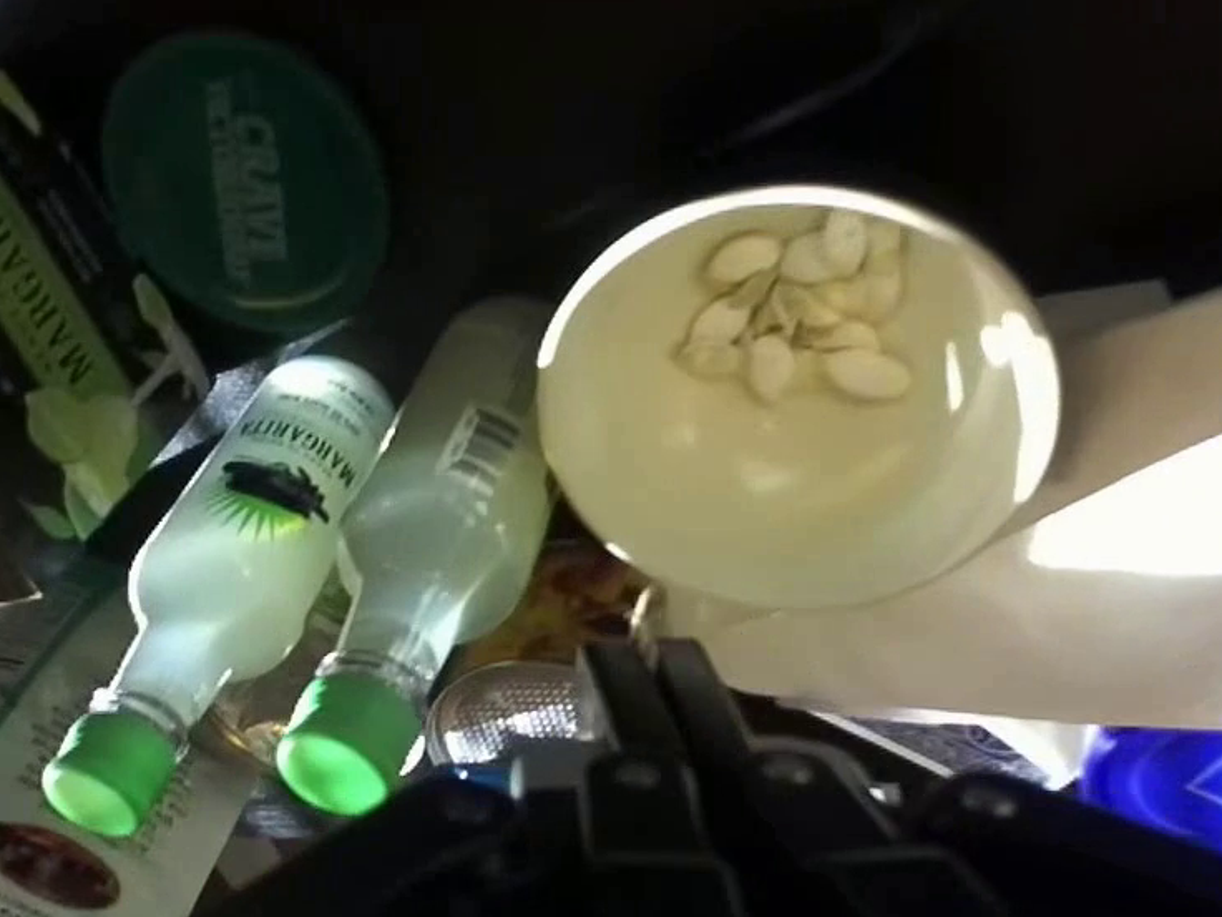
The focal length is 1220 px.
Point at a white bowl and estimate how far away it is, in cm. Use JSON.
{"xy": [801, 504], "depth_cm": 31.8}
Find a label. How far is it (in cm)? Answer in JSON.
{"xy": [492, 429], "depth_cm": 29.3}
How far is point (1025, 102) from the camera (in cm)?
28.6
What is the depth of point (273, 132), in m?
0.336
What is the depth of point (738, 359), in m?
0.321
